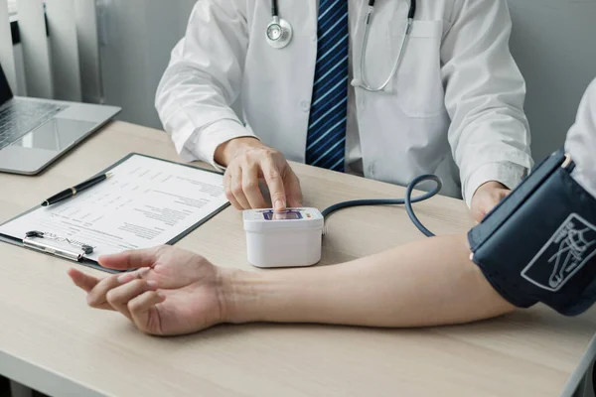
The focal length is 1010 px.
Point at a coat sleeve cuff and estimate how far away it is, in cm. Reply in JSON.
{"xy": [218, 139], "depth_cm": 177.8}
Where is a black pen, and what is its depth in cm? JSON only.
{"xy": [74, 190], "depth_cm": 162.9}
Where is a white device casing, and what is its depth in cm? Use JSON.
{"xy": [283, 237], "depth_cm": 143.2}
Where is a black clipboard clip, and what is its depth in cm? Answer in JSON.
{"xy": [52, 249], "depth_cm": 146.3}
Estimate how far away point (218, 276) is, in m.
1.38
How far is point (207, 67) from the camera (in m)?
1.97
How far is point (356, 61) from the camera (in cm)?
190.0
